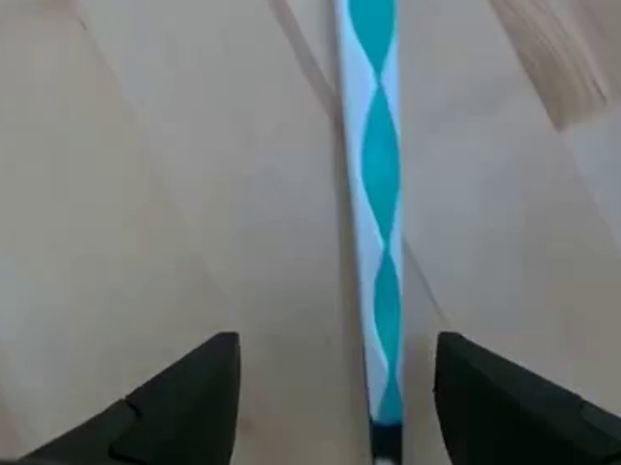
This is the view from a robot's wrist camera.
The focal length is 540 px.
How far off is the teal-handled spoon at [376, 181] from whoever took this picture in cm?
11.5cm
Does pointing the jaws straight at the teal-handled spoon at [376, 181] require an upward or a downward shift in the gripper camera image?
Up
How far should the hand move laterally to line up with the teal-handled spoon at [376, 181] in cm?
Right: 0.8cm
